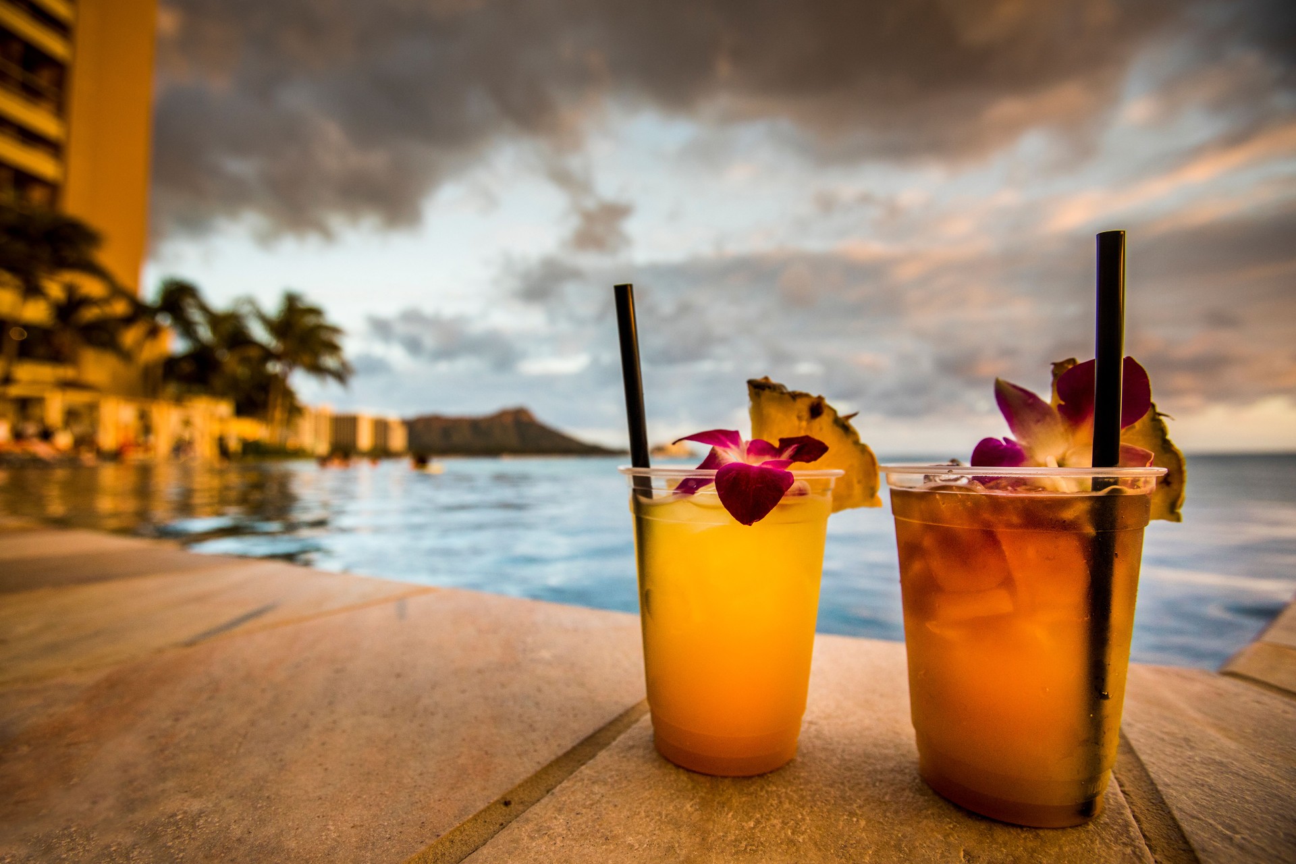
(1) depth from camera for the plastic cup rim near (1022, 470)
Solution: around 216 mm
(2) What is the distance between the camera and the cocktail garnish near (1074, 430)?
Solution: around 245 mm
(3) What's the camera's distance to the black straw near (1107, 505)?
Solution: around 219 mm
(4) What's the range from the camera to the pineapple wedge near (825, 428)?
Solution: around 283 mm
(5) how far away is the plastic cup rim near (1022, 470) from the yellow cocktail near (729, 619)
Solution: around 112 mm
(6) The yellow cocktail near (729, 619) — depth?
Solution: around 260 mm
(7) What's the 3D distance the pineapple wedge near (825, 428) to the black straw near (1107, 505)?
Solution: around 99 mm
